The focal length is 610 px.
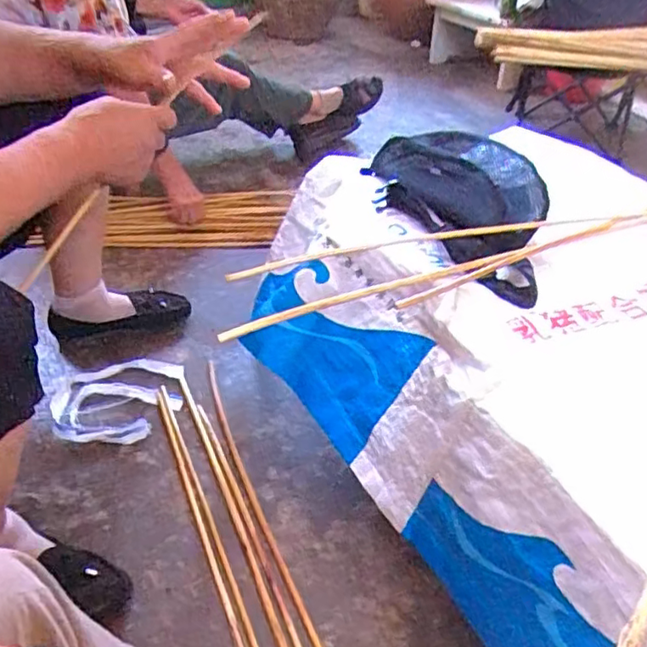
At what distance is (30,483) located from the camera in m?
0.83

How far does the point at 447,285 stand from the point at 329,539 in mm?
360

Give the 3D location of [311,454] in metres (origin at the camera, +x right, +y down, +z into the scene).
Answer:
(-0.018, 0.191, 0.885)

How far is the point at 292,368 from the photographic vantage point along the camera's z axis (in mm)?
800

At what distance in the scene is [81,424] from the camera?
0.91 metres

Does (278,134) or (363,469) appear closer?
(363,469)

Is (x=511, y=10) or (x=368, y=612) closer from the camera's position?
(x=368, y=612)

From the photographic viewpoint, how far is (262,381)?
100.1 centimetres

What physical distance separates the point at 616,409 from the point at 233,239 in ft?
3.19

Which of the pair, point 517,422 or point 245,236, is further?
point 245,236

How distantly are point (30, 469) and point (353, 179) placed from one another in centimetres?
61.6

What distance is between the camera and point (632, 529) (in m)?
0.46

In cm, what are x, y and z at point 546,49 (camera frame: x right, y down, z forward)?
(51.9, -63.7, 141.2)

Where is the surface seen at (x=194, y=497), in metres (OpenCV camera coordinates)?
(-0.175, 0.237, 0.823)

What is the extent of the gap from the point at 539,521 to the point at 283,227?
2.102 ft

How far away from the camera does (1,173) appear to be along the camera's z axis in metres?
0.50

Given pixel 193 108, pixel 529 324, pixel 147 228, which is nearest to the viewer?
pixel 529 324

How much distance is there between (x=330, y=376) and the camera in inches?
30.07

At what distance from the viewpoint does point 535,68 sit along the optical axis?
4.823ft

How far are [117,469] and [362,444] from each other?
370 mm

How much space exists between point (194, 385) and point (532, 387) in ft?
2.02

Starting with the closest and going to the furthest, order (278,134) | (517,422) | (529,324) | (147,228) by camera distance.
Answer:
(517,422) < (529,324) < (147,228) < (278,134)

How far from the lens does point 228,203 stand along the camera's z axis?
1331mm
